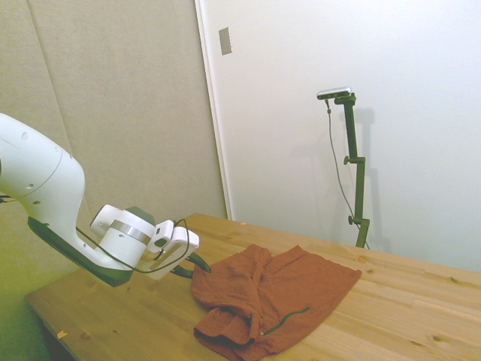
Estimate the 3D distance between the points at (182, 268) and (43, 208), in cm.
45.5
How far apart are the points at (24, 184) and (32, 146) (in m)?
0.061
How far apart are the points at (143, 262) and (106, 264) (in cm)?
21.5
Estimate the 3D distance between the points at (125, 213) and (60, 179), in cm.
20.1
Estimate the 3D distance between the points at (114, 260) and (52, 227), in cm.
15.4
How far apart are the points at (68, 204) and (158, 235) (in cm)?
28.3
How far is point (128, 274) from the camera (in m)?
0.644
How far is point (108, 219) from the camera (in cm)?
68.8
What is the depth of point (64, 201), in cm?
50.7
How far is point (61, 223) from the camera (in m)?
0.518
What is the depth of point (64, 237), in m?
0.532
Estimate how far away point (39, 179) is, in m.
0.465
